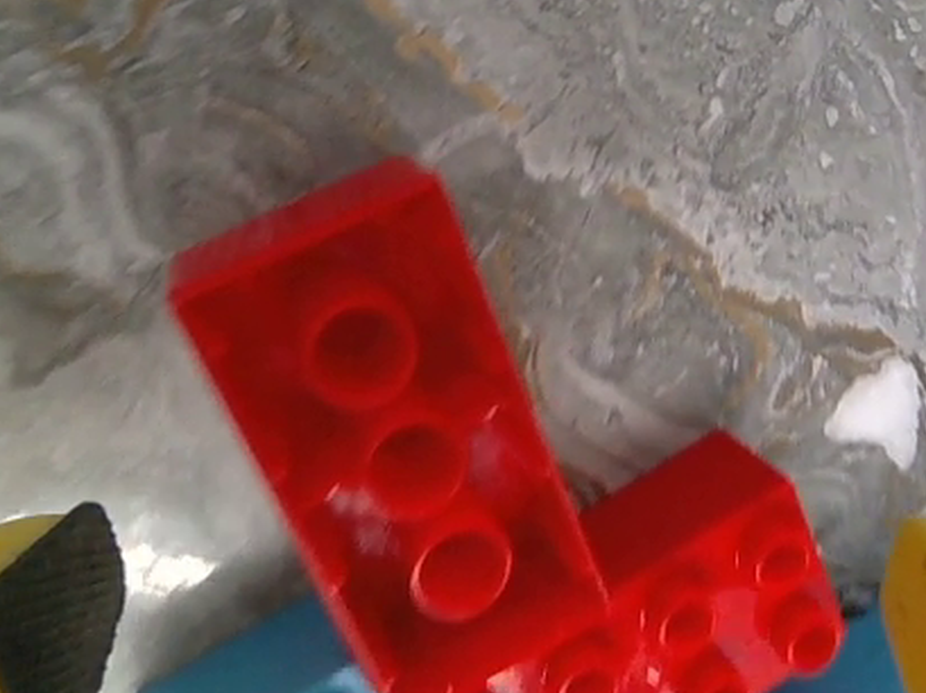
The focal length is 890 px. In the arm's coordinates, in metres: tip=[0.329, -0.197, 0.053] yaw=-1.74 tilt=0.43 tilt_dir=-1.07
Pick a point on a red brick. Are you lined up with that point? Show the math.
Red brick: at (401, 456)
Spot straight below the gripper: (449, 498)
Error right in the image ~ -0.006 m
Error up in the image ~ 0.006 m
Image right, in the arm's axes = (cos(yaw), sin(yaw)) = (cos(-1.74), sin(-1.74)) = (-0.168, -0.986)
Image up, in the arm's axes = (-sin(yaw), cos(yaw)) = (0.986, -0.168)
Move = error right * image right + error up * image up = -0.006 * (-0.168, -0.986) + 0.006 * (0.986, -0.168) = (0.007, 0.005) m
Target = tip + move = (0.329, -0.197) + (0.007, 0.005) = (0.336, -0.192) m
Length of the move = sqrt(0.007**2 + 0.005**2) = 0.009 m
Lined up (within 0.02 m)? 0.009 < 0.02, so yes
